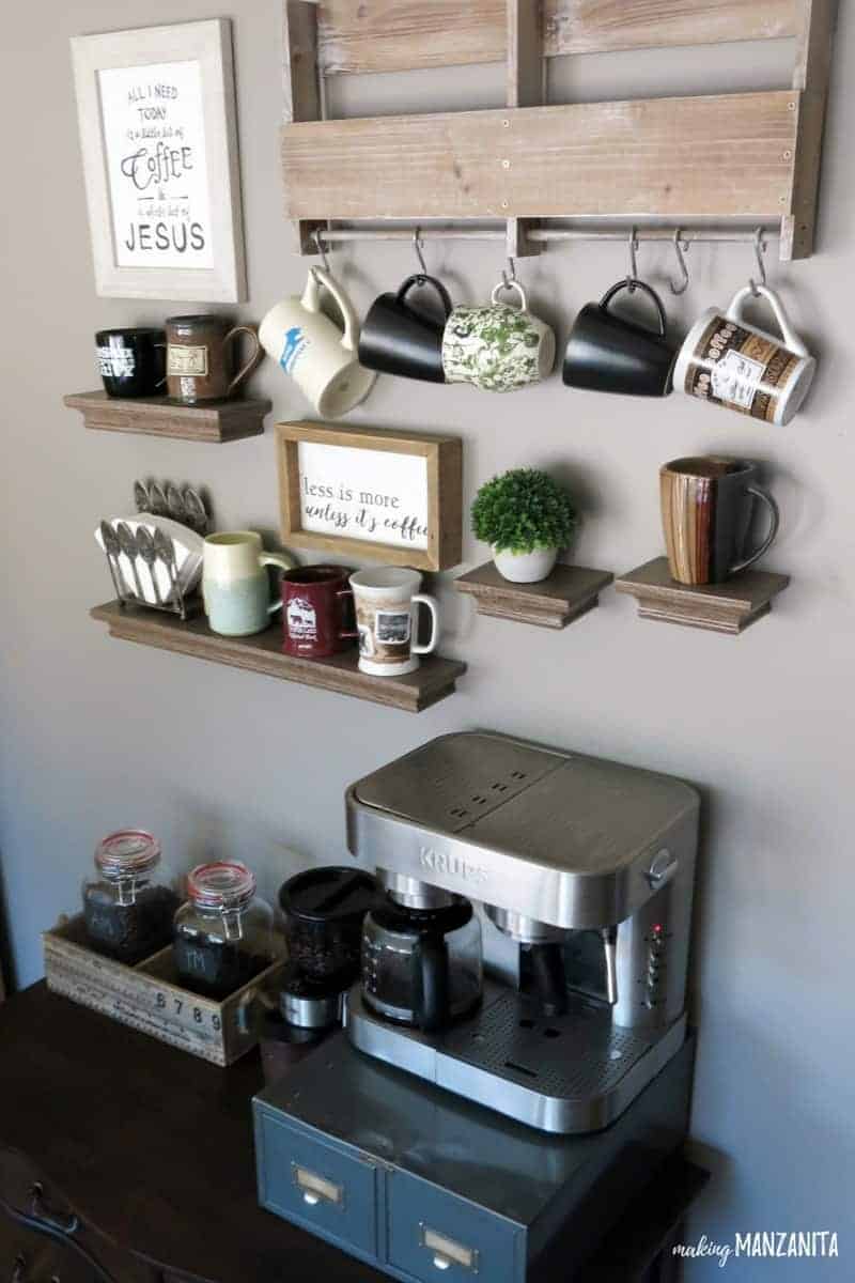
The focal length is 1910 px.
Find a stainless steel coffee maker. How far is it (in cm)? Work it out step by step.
Position in the image: (539, 897)
Edge pixels: (481, 736), (577, 1131)
Size in pixels = √((577 − 481)² + (1131 − 736)²) = 406 px
Real size ≈ 35.3 cm
Depth = focal length × real size / size in pixels = 1910 × 35.3 / 406 = 166.1 cm
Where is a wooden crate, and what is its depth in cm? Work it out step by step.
Position in the image: (158, 996)
Edge pixels: (45, 958), (258, 1031)
Size in pixels = √((258 − 45)² + (1031 − 958)²) = 225 px
Real size ≈ 22.1 cm
Depth = focal length × real size / size in pixels = 1910 × 22.1 / 225 = 187.6 cm
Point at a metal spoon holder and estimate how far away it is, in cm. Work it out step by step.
Position in the image: (153, 558)
Edge pixels: (149, 608), (160, 490)
Size in pixels = √((160 − 149)² + (608 − 490)²) = 119 px
Real size ≈ 12.0 cm
Depth = focal length × real size / size in pixels = 1910 × 12.0 / 119 = 192.6 cm
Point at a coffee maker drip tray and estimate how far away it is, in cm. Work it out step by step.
Position in the image: (527, 1059)
Edge pixels: (351, 1038), (657, 1071)
Size in pixels = √((657 − 351)² + (1071 − 1038)²) = 308 px
Real size ≈ 26.8 cm
Depth = focal length × real size / size in pixels = 1910 × 26.8 / 308 = 166.2 cm
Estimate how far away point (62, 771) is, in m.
2.233
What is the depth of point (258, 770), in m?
2.003
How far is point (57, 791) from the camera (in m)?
2.250
